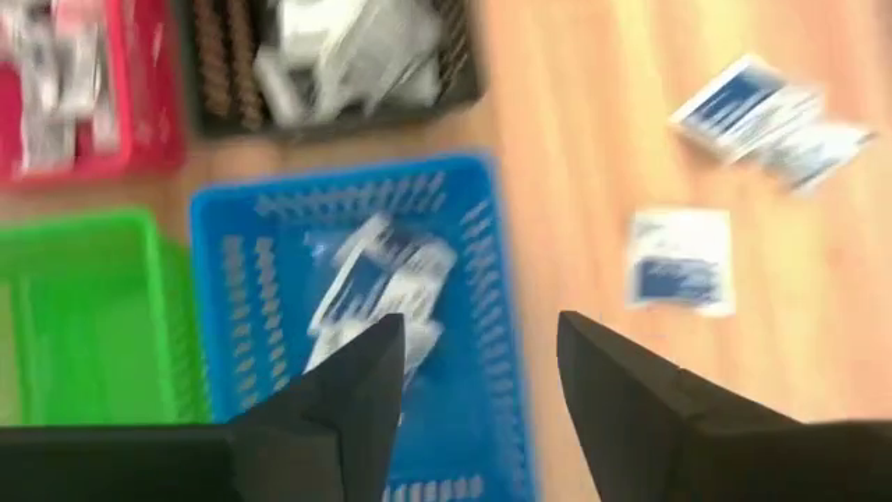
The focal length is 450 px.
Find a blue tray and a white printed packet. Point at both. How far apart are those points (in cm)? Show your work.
Blue tray: at (463, 451), depth ≈ 21.6 cm
White printed packet: at (679, 250), depth ≈ 22.1 cm
Offset across the image ≈ 14.4 cm
Depth offset = 22.1 − 21.6 = 0.5 cm
Straight-line distance = √(offset across the image² + depth offset²) = √(14.4² + 0.5²) = 14.4 cm
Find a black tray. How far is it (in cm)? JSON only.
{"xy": [220, 124], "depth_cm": 18.0}
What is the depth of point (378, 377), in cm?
7.9
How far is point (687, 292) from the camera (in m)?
0.222
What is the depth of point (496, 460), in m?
0.207
